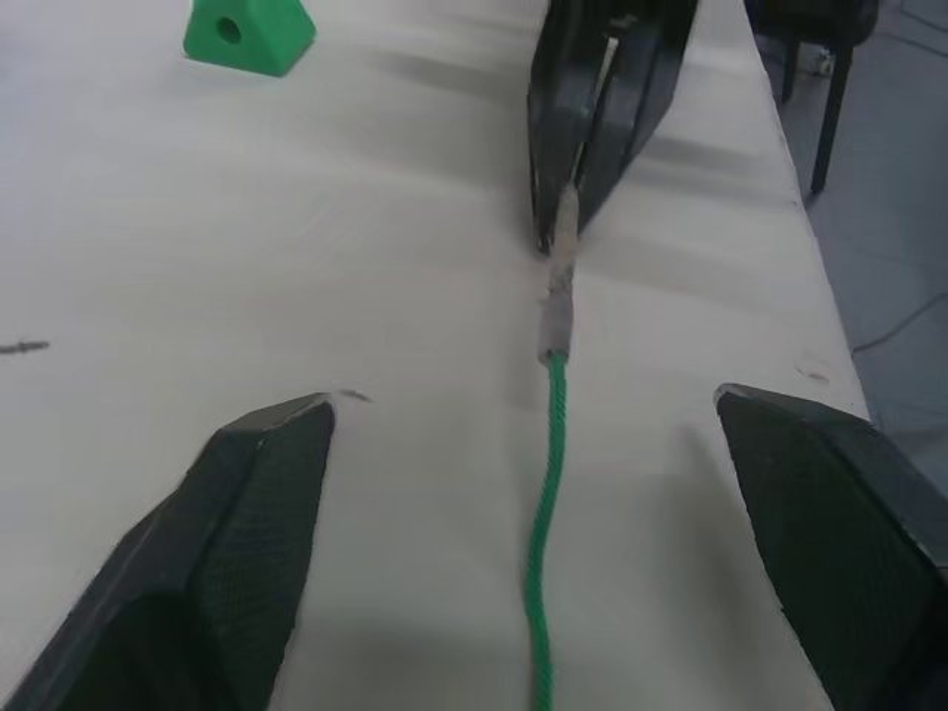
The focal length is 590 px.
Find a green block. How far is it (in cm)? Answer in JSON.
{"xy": [252, 36], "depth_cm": 16.6}
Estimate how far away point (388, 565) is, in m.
0.092
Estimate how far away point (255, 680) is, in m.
0.066
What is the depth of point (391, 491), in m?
0.100
